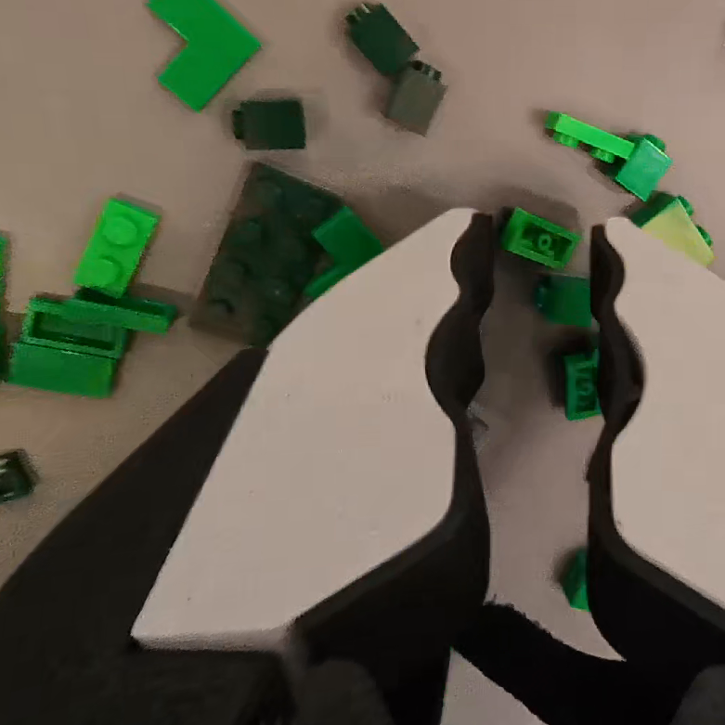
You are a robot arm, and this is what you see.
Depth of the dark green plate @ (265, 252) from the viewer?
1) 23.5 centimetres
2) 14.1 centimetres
2
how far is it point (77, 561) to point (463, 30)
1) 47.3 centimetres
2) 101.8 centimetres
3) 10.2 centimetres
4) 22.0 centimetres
3
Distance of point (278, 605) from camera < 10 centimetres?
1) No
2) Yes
2
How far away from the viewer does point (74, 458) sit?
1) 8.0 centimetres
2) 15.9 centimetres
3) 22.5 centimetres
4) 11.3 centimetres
2
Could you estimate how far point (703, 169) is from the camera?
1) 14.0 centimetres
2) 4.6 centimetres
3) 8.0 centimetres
1
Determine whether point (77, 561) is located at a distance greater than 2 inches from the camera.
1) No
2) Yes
2
